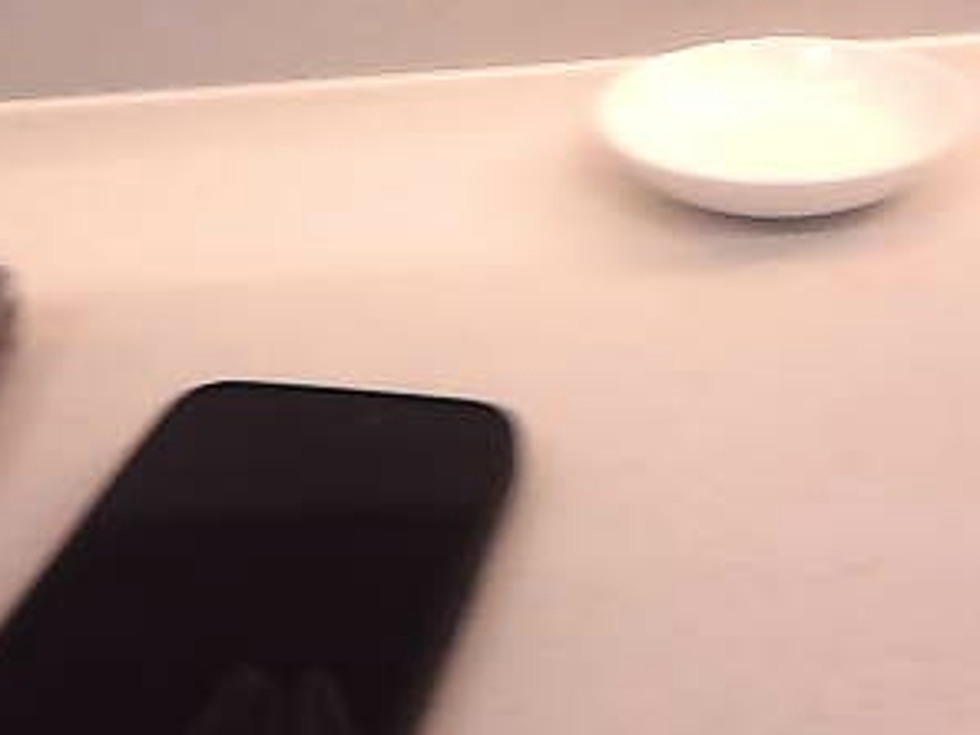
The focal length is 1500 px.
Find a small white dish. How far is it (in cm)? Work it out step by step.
Pixel: (779, 120)
Endpoints: (590, 129), (961, 129)
Size in pixels = 961 - 590 = 371 px
True size ≈ 10.0 cm
Depth = focal length * true size / size in pixels = 1500 * 10.0 / 371 = 40.4 cm
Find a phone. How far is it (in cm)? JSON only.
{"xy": [173, 653], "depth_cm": 25.9}
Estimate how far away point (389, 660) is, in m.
0.253
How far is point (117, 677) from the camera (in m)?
0.256
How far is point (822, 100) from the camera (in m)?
0.447
